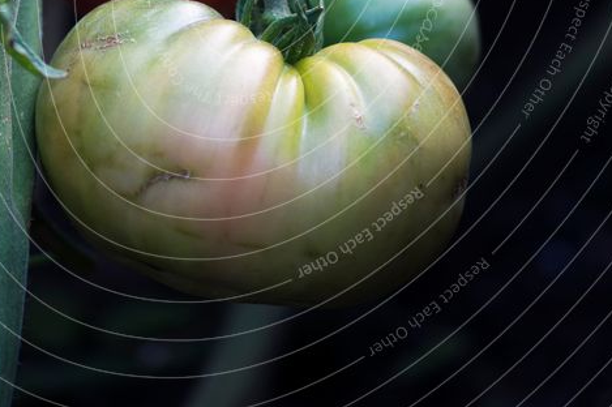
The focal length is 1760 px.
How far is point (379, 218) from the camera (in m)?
0.418
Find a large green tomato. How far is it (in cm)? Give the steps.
Position in the image: (252, 155)
Opposite edges: (37, 108), (459, 202)
Apparent size = sqrt((459 - 37)^2 + (202 - 108)^2) = 432 px
Physical size: about 10.3 cm
Depth = focal length * physical size / apparent size = 1760 * 10.3 / 432 = 42.0 cm
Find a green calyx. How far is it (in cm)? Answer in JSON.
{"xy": [283, 25], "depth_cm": 43.8}
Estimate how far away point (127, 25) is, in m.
0.429
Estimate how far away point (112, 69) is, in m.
0.420
